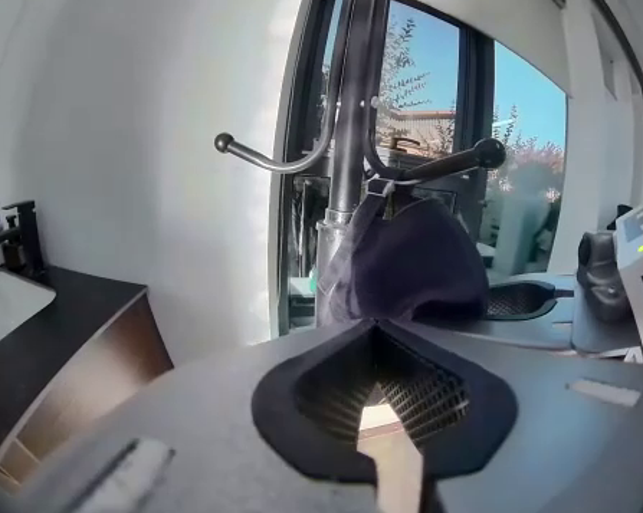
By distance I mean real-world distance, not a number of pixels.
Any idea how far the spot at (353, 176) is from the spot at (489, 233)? 1083 mm
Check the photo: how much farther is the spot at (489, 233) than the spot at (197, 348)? 360 mm
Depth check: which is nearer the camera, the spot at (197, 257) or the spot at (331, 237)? The spot at (331, 237)
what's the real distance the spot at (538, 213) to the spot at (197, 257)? 1607 mm
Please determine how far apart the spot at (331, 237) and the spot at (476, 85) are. 1001 mm
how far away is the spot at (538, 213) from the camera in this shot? 872 mm
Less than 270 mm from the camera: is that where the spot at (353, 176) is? Yes
